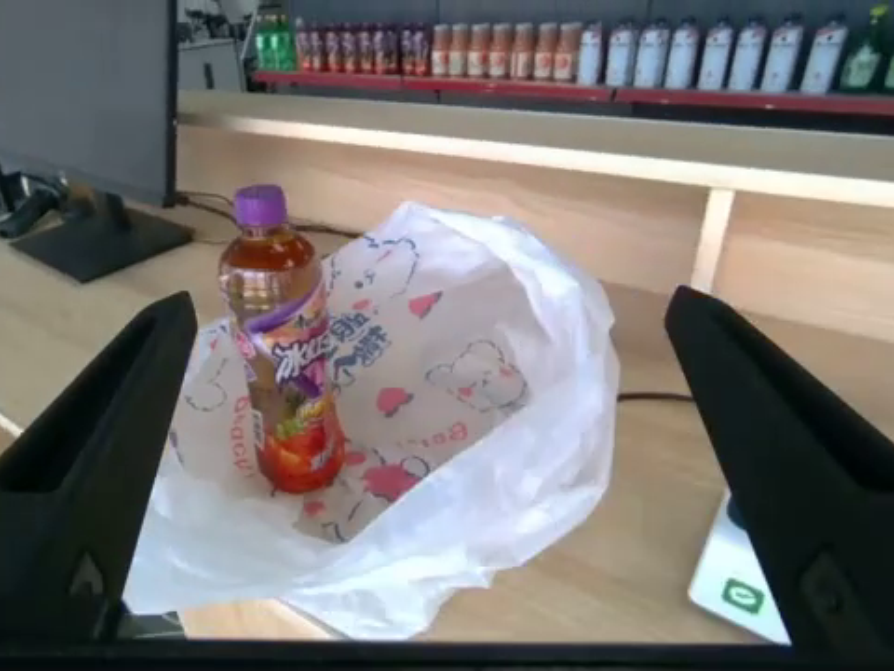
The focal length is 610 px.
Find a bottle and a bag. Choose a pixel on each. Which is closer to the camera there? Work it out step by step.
Bottle: at (270, 267), depth ≈ 35.3 cm
Bag: at (474, 366), depth ≈ 47.6 cm
Compare the depths: 35.3 < 47.6
Closer: bottle
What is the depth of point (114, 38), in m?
0.667
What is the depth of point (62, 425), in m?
0.086
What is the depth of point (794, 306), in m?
0.545
